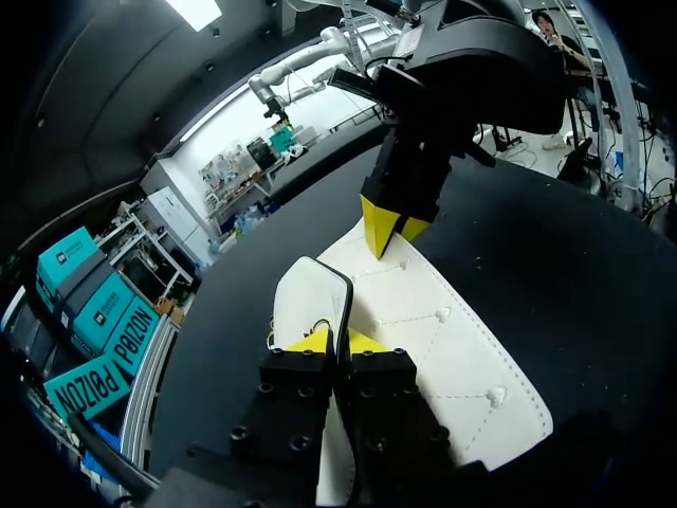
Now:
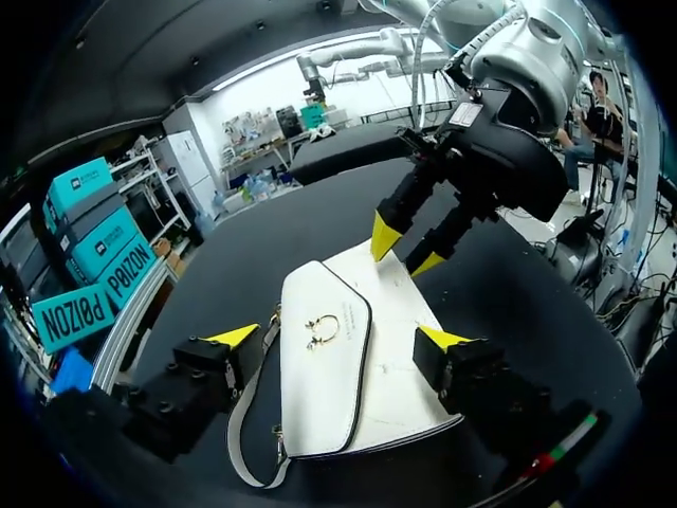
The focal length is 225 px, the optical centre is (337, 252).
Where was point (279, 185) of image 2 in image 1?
[268, 217]
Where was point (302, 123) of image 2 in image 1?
[274, 151]
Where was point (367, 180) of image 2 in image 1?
[348, 175]
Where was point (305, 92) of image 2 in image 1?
[265, 115]
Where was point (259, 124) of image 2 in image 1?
[234, 163]
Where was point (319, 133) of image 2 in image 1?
[292, 154]
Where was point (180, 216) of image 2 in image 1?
[180, 272]
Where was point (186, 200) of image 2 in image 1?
[182, 255]
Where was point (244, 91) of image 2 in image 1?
[211, 135]
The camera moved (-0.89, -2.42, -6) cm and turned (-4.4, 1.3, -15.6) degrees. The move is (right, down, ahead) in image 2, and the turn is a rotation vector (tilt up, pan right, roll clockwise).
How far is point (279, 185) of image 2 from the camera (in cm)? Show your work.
Same point in image 1: (268, 217)
Lens distortion: small
Corrected for the turn = (268, 217) rotated by (4.4, -1.3, 15.6) degrees = (276, 180)
Parallax in y = 180 - 185 = -5 px, too small to triangulate
Depth by eye ~ 407.7 cm
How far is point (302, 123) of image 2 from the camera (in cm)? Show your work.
Same point in image 1: (274, 151)
Lens distortion: too large to triangulate
Depth by eye ~ 403.2 cm
